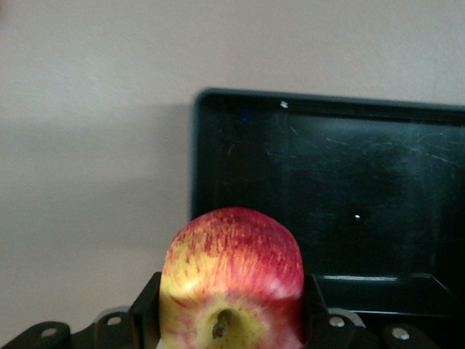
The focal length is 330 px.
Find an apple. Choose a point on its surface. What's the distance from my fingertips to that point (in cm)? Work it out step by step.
Where the fingertips would meet: pixel (233, 299), depth: about 16.4 cm
Apple: pixel (234, 291), depth: about 12.7 cm
Ahead = object depth - fingertip depth = 12.7 - 16.4 = -3.7 cm
Right of the fingertips: about 0.3 cm
Down from the fingertips: about -1.7 cm
Distance = sqrt(ahead^2 + right^2 + down^2) = sqrt((-3.7)^2 + 0.3^2 + (-1.7)^2) = 4.1 cm
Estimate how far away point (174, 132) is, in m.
0.335
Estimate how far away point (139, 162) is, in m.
0.341
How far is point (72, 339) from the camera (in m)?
0.110
